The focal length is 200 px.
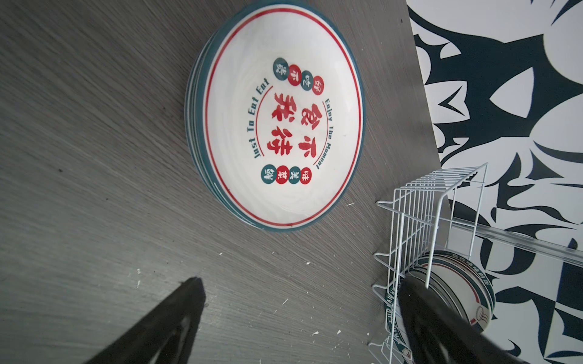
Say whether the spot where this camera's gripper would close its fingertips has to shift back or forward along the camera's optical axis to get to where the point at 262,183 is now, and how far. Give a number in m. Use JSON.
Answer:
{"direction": "forward", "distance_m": 0.104}

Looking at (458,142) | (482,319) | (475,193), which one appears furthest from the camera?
(475,193)

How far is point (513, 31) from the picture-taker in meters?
0.35

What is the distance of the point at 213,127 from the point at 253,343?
0.26 m

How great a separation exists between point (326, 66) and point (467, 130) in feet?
1.71

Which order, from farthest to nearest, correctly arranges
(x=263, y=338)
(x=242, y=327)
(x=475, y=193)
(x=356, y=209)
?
1. (x=475, y=193)
2. (x=356, y=209)
3. (x=263, y=338)
4. (x=242, y=327)

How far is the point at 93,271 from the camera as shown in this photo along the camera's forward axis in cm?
15.3

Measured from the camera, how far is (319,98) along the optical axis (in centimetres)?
22.9

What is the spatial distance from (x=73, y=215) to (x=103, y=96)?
80 mm

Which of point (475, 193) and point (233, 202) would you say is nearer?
point (233, 202)

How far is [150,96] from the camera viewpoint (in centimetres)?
15.9

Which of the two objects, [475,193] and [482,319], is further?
[475,193]

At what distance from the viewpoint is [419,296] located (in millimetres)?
80

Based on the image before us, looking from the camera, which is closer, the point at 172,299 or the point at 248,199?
the point at 172,299

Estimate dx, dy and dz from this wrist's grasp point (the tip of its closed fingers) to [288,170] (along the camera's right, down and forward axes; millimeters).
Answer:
(-9, -55, 123)

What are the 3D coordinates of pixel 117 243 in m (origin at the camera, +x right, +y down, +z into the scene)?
(-0.141, 0.050, 0.159)

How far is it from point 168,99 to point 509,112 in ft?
2.12

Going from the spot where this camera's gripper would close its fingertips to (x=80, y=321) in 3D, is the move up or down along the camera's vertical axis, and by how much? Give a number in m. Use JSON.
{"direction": "down", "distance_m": 0.052}

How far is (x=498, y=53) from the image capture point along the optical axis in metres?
0.38

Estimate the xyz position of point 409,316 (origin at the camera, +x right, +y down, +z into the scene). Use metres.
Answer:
(0.048, 0.056, 0.087)

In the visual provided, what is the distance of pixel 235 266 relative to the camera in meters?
0.23

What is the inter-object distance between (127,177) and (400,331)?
21.74 inches

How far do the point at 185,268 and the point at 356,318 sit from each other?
381mm

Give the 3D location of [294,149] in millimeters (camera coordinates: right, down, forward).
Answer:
(-3, -26, 218)

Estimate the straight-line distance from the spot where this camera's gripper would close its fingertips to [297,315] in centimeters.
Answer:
25.6

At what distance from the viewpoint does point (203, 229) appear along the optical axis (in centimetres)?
20.1

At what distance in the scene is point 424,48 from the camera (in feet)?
1.42
